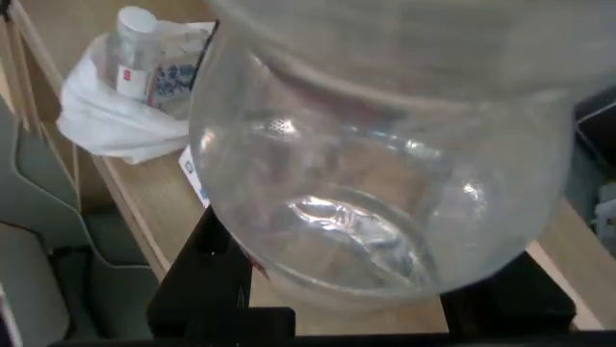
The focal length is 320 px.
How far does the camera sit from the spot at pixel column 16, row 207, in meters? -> 0.938
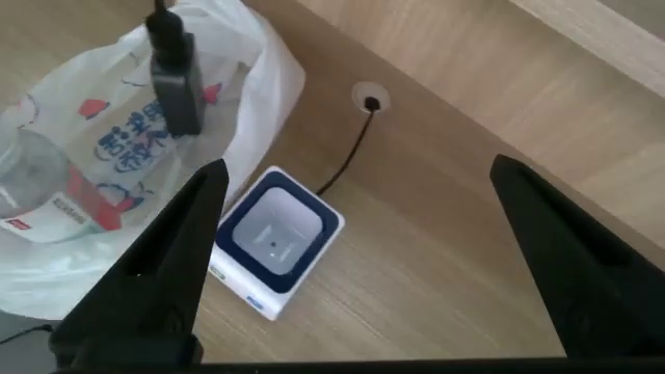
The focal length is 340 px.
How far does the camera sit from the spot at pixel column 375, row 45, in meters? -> 0.513
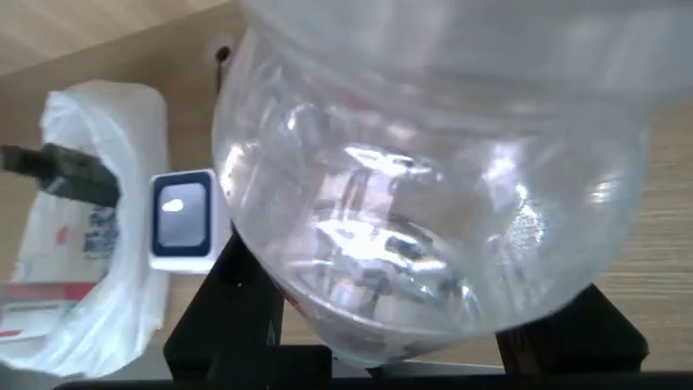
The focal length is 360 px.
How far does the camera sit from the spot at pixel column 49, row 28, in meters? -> 0.577
